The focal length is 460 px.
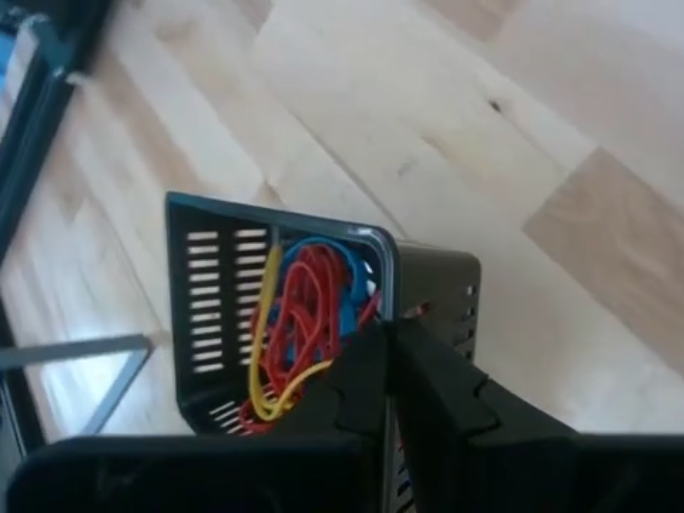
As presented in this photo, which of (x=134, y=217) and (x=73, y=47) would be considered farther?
(x=73, y=47)

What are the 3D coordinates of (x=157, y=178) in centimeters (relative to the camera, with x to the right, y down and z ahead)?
(-15.5, -6.5, 39.0)

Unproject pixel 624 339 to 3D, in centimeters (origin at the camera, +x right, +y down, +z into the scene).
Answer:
(11.3, 3.3, 18.1)

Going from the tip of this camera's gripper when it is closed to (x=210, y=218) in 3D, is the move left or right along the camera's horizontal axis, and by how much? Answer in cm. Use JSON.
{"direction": "left", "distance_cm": 7.6}

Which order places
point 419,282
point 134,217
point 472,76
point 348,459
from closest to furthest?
1. point 348,459
2. point 419,282
3. point 472,76
4. point 134,217

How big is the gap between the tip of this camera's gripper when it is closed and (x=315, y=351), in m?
0.082

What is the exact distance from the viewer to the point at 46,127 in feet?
1.667

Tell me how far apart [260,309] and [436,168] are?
11.3 centimetres

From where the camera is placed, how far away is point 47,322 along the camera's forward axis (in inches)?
19.87

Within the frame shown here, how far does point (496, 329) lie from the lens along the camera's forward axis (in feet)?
0.695

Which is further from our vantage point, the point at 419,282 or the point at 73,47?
the point at 73,47

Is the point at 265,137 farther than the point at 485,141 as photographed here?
Yes

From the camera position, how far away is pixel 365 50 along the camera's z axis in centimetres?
26.6

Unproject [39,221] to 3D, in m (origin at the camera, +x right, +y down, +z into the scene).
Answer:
(-0.347, -0.040, 0.531)

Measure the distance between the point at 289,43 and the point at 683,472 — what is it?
31.7 centimetres

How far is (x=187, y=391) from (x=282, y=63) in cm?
21.3

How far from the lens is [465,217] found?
224 millimetres

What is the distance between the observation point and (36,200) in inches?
21.25

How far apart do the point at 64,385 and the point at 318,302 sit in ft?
1.353

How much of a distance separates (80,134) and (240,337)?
366 mm

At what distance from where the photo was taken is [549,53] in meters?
0.204

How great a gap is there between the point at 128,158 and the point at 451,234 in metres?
0.321

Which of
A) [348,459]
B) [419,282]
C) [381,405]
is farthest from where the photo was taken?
[419,282]

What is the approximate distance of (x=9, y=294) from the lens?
576 millimetres

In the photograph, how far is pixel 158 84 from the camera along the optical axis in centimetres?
39.6

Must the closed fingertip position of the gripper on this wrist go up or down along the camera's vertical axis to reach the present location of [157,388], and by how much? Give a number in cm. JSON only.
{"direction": "down", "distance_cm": 8.7}

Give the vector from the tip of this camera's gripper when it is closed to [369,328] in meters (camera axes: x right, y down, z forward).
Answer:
(-0.006, -0.004, -0.009)
